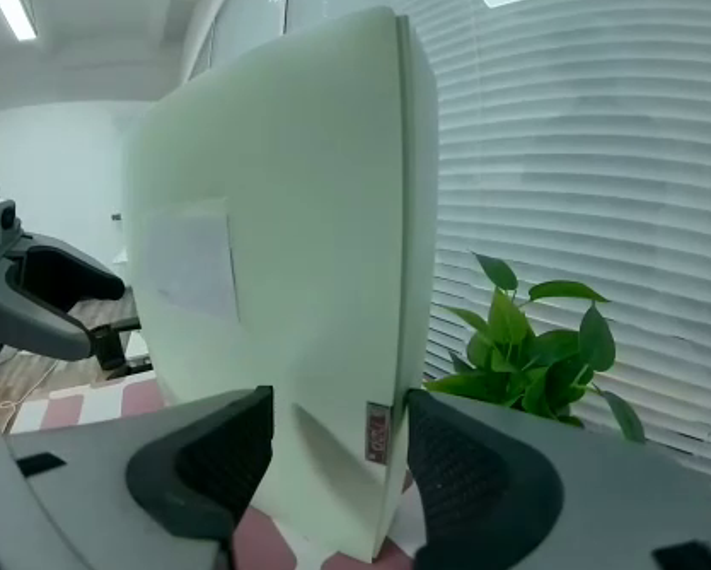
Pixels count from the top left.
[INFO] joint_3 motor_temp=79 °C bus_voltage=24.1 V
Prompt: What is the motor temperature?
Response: 79 °C

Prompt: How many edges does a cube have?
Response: A cube has 12 edges.

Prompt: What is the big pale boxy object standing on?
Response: It is standing on a checked cloth.

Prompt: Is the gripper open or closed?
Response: It is open.

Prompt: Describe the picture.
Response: A robot gripper faces a large pale boxy object in a bright room, with a leafy green plant, window blinds and another robot arm around it.

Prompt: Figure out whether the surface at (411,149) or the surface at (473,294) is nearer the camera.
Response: the surface at (411,149)

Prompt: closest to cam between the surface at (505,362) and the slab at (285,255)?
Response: the slab at (285,255)

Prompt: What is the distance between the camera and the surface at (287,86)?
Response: 80 millimeters

